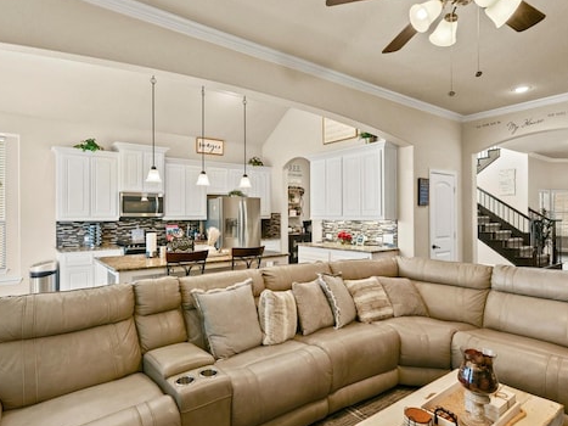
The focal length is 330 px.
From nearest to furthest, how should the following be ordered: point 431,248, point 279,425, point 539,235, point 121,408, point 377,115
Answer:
point 121,408, point 279,425, point 377,115, point 431,248, point 539,235

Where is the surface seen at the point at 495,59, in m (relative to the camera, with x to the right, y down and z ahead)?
(2.20, -1.62, 3.74)

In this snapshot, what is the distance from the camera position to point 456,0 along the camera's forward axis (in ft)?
6.89

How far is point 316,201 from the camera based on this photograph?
653 cm

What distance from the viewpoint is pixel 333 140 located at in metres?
6.27

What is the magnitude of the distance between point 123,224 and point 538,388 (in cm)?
604

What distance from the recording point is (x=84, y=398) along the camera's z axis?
1.75m

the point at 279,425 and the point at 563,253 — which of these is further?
the point at 563,253

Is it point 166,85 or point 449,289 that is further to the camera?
point 166,85

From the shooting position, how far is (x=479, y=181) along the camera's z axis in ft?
32.8

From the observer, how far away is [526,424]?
1731 mm

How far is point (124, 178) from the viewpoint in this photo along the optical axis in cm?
568

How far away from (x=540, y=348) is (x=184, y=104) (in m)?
5.96

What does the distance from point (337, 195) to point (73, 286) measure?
4629mm

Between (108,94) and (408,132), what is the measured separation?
478 cm

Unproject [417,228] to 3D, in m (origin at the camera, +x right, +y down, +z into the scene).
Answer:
(2.01, 0.23, 5.30)

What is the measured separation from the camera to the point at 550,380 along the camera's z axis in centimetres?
234

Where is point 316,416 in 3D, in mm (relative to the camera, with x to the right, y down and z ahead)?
(217, 1406, 2332)

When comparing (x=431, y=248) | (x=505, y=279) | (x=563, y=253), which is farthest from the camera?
(x=563, y=253)

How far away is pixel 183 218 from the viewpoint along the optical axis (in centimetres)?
650

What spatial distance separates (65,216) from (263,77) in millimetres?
4050

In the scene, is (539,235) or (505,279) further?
(539,235)

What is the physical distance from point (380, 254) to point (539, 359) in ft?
9.36
